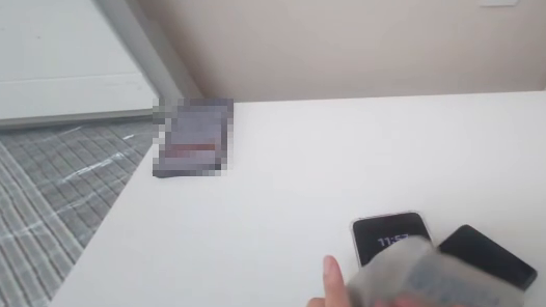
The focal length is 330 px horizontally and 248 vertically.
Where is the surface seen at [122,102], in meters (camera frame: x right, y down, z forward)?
(-0.293, -0.145, 0.747)

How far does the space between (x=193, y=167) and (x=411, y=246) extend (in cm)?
26.4

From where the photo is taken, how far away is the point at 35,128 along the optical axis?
2.855 ft

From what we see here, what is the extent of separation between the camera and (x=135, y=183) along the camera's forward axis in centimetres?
43.6

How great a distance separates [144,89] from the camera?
72.2 centimetres

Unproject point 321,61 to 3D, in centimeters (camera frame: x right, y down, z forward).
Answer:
(11.4, -29.4, 76.0)

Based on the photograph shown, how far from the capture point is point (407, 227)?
30.4 centimetres

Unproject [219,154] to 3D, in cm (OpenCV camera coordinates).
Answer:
(-6.0, -0.1, 42.9)

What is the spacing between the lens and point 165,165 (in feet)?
1.411

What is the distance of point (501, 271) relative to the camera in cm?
24.9

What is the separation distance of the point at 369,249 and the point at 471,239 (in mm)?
91

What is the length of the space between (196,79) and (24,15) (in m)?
0.305

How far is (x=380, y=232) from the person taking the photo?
310mm

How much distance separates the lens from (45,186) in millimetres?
724

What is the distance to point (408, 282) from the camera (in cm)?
26.0

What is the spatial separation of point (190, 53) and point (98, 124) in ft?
0.949
